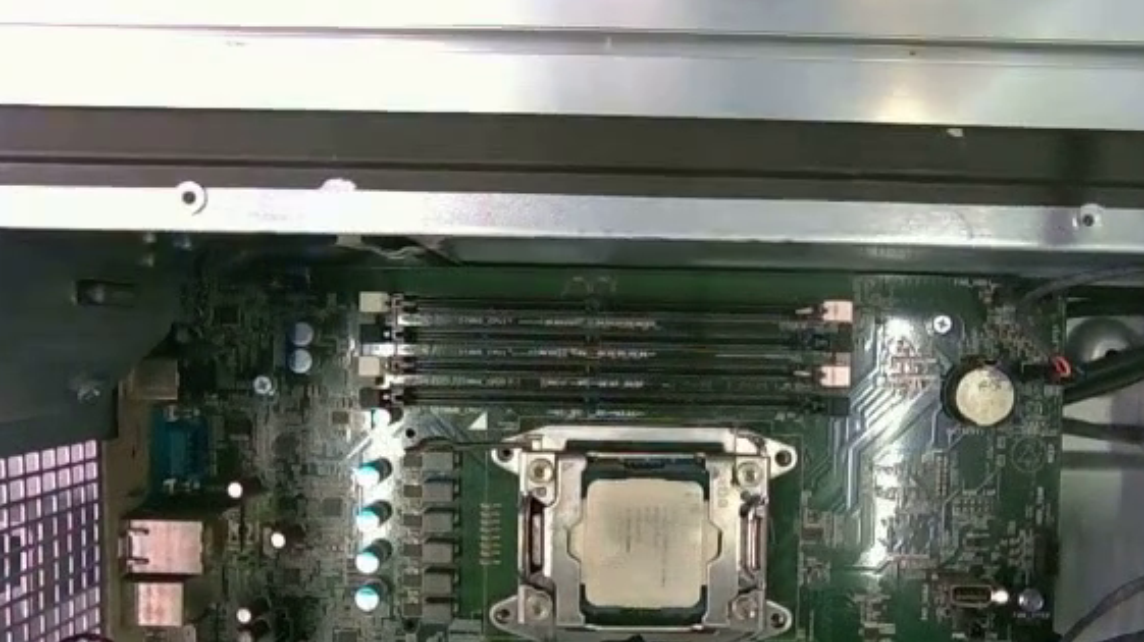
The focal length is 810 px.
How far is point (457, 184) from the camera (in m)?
0.124
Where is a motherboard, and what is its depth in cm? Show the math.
Location: (447, 477)
Endpoints: (137, 547), (1055, 531)
Apparent span = sqrt((1055 - 137)**2 + (547 - 531)**2) = 918 px
Actual span ~ 30.4 cm
Depth = focal length * actual span / apparent span = 810 * 30.4 / 918 = 26.8 cm
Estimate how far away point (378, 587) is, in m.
0.273
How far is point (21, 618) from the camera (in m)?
0.207
